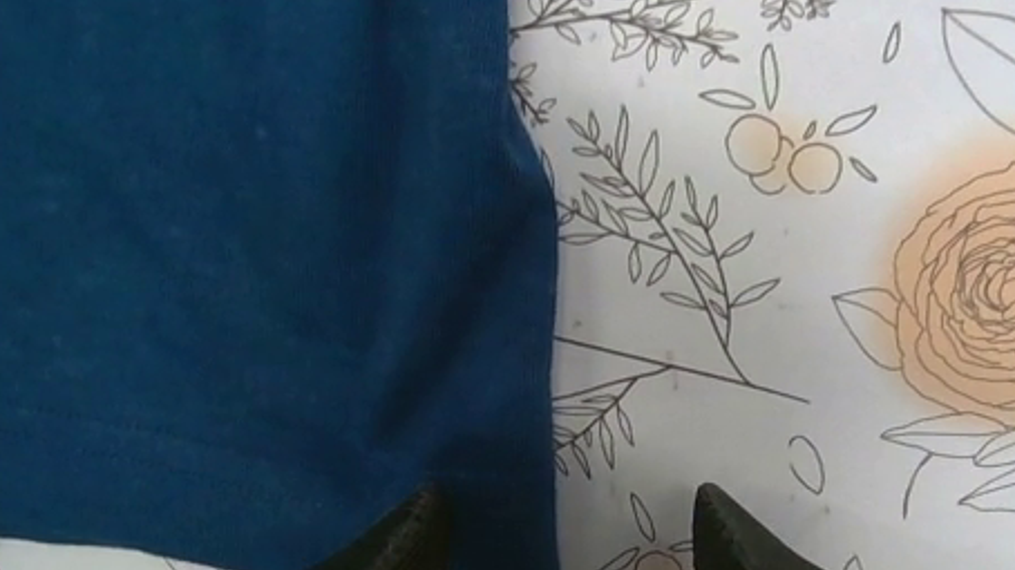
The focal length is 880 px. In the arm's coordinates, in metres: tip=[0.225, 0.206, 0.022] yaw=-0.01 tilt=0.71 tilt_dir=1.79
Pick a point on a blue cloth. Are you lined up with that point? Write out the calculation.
Blue cloth: at (209, 209)
Spot straight below the gripper: (579, 486)
Gap right in the picture ≈ -0.068 m
Gap up in the picture ≈ 0.050 m
Picture right, in the arm's axes = (cos(yaw), sin(yaw)) = (cos(-0.01), sin(-0.01)) = (1.000, -0.010)
Picture up, in the arm's axes = (-sin(yaw), cos(yaw)) = (0.010, 1.000)
Move = gap right × picture right + gap up × picture up = -0.068 × (1.000, -0.010) + 0.050 × (0.010, 1.000) = (-0.068, 0.051) m
Target = tip + move = (0.225, 0.206) + (-0.068, 0.051) = (0.157, 0.257) m
Distance to move = √((-0.068)² + 0.051²) = 0.085 m
Lined up (within 0.02 m)? 0.085 ≥ 0.02, so no
